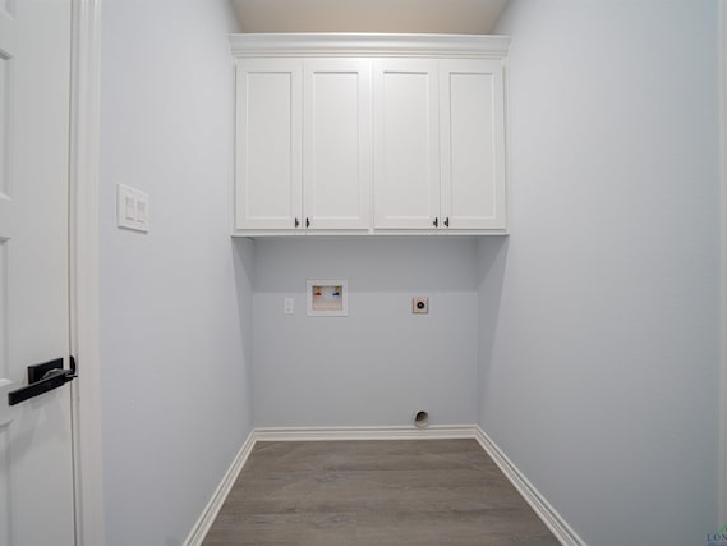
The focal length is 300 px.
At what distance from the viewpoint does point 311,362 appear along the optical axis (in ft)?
7.38

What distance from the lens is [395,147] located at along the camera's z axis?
1.88 m

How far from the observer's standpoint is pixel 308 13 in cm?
187

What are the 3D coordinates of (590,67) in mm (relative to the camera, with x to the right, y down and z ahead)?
(900, -818, 1235)

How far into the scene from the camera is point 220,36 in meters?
1.67

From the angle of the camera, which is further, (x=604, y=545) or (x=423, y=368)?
(x=423, y=368)

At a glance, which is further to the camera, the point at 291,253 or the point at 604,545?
the point at 291,253

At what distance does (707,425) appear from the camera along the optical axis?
86cm

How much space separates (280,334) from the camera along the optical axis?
2.24m

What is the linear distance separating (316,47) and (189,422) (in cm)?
213

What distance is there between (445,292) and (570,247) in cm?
103

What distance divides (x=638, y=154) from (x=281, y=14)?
6.72 feet

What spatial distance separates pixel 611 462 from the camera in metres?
1.16

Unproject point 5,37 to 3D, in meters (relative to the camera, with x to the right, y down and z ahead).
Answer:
(-0.75, -0.50, 0.62)

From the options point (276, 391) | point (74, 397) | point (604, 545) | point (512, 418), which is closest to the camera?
point (74, 397)

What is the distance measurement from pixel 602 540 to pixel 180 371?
178cm

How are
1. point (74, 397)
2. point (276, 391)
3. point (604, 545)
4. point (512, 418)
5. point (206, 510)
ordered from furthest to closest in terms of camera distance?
point (276, 391) → point (512, 418) → point (206, 510) → point (604, 545) → point (74, 397)

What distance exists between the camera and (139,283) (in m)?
0.98

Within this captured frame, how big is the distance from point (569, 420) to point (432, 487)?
85 centimetres

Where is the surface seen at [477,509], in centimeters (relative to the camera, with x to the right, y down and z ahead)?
(58, 121, 158)

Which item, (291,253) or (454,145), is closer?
(454,145)

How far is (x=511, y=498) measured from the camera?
166 centimetres

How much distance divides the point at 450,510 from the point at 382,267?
4.84ft
